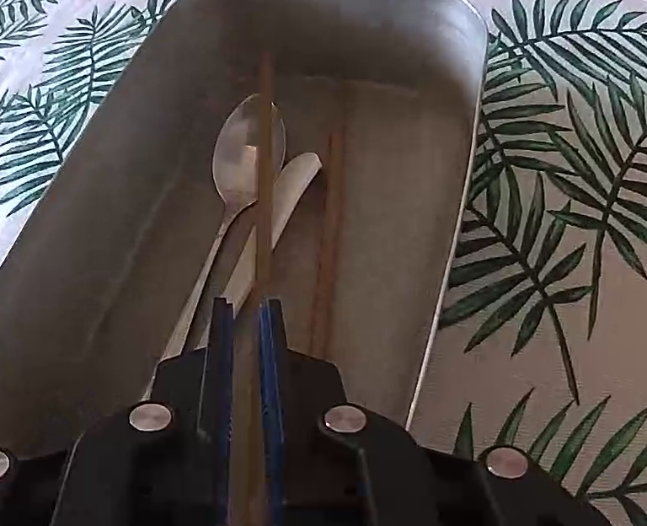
Query: What depth would a depth sensor at the camera report for the metal tray at (77, 210), in centimeters?
Result: 15.8 cm
Query: How far is the spot at (92, 440) away from the metal spoon at (246, 159), in centimeters?
Result: 13.7 cm
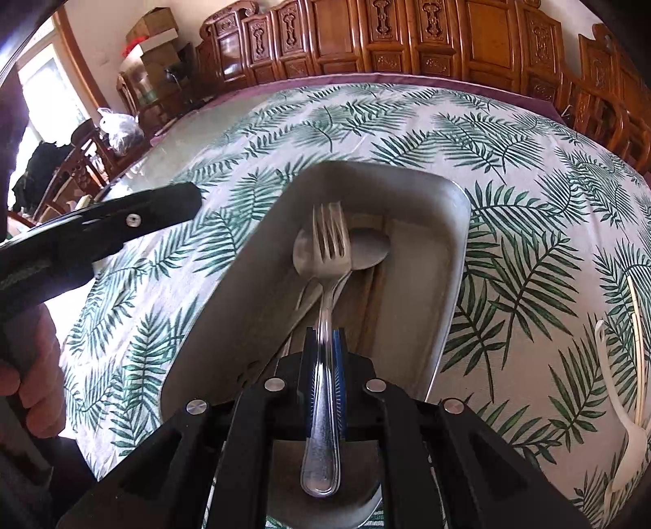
Query: What depth would a depth sensor at the camera report for the metal fork at (332, 244), in centimeters?
Result: 15.7 cm
Query: How far is the metal fork at (332, 244) away from the metal tray at (448, 252), in centimeters?
Result: 8.8 cm
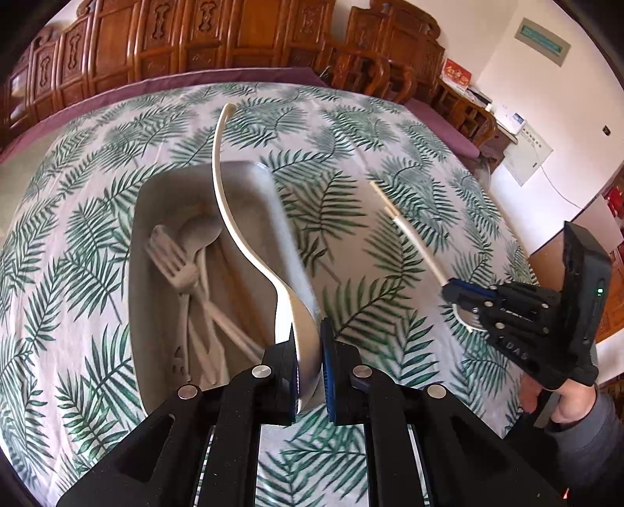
Query: What depth would a depth sensor at the camera report for the spot at (462, 336), in centimeters?
Result: 23.3 cm
Query: How far is the grey utensil bin at (273, 203) away from the white fork at (172, 261), in centimeters?
Result: 10.1 cm
